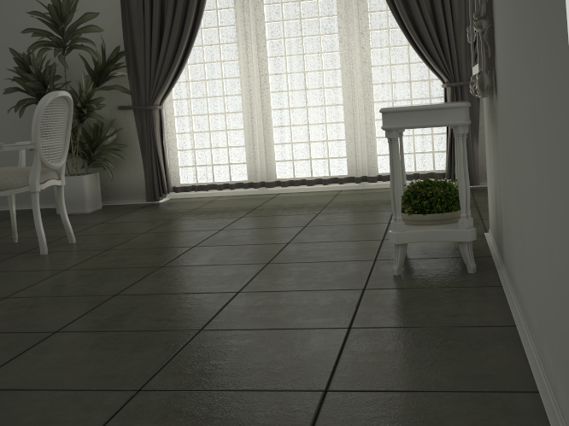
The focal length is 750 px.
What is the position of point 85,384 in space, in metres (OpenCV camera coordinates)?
(-0.64, 0.55, 2.46)

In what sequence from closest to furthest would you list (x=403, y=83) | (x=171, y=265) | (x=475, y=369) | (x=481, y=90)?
1. (x=475, y=369)
2. (x=481, y=90)
3. (x=171, y=265)
4. (x=403, y=83)

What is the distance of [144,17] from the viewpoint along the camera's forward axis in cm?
691

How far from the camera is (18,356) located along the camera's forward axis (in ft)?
9.23

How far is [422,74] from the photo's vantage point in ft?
21.8

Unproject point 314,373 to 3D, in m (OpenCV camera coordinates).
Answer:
(0.10, 0.50, 2.40)

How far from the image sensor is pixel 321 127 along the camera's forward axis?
22.7ft

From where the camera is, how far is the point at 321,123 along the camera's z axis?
6.90 m

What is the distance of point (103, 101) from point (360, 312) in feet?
16.5

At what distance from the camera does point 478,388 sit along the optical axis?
2.19 meters

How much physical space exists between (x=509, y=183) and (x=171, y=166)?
479cm

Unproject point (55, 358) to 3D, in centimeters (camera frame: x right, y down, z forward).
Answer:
(-83, 52, 275)

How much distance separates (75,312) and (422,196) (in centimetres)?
174

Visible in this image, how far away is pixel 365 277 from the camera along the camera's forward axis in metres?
3.65

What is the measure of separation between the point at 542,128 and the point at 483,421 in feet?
2.53

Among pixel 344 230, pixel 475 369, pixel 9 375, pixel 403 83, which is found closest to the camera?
pixel 475 369

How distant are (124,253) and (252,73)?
2.80m

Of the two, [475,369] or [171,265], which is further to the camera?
[171,265]

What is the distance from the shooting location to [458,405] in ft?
6.81

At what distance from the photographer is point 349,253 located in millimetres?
4251

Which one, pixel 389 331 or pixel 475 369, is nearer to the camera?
pixel 475 369

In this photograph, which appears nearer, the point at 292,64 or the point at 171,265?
the point at 171,265

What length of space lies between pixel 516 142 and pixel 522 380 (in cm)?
85
